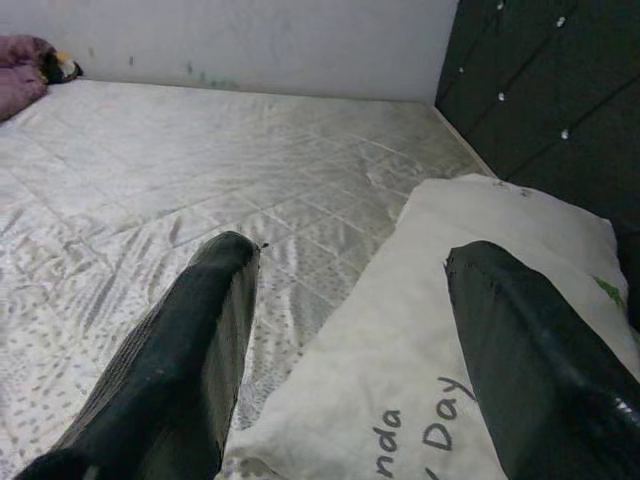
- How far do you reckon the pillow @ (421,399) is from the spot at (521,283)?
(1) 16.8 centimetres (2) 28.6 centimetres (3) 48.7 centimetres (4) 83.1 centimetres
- (2)
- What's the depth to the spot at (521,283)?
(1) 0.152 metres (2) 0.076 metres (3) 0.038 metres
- (2)
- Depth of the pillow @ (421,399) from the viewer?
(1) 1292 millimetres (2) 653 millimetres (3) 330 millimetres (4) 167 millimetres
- (3)
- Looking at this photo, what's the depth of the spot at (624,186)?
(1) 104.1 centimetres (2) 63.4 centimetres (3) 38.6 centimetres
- (2)
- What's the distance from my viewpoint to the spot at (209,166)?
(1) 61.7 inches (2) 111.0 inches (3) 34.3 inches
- (3)
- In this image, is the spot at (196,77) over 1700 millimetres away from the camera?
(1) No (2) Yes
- (1)
